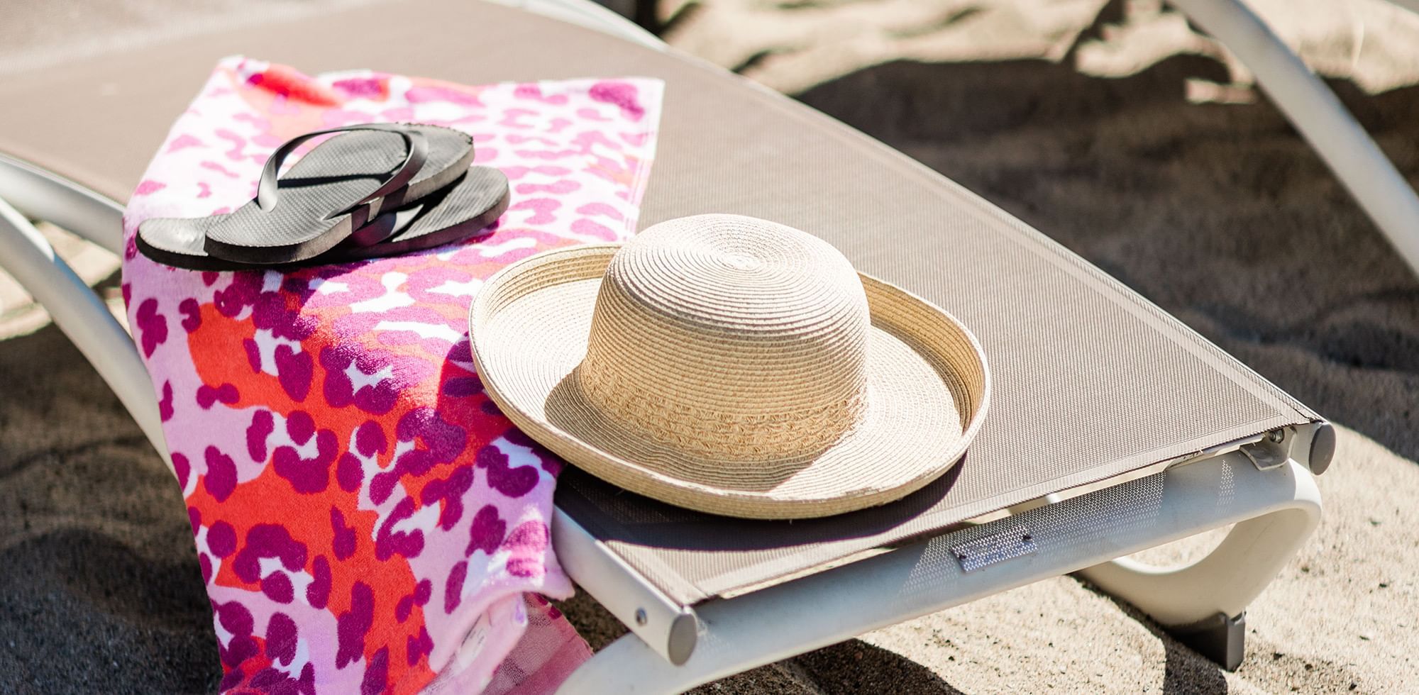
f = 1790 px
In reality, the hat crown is 7 inches wide.
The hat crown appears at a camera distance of 44 inches.
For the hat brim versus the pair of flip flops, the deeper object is the pair of flip flops.
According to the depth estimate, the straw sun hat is 45 inches from the camera.
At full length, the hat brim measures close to 14 inches.
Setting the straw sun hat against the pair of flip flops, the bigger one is the straw sun hat.
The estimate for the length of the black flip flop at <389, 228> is 11 inches.
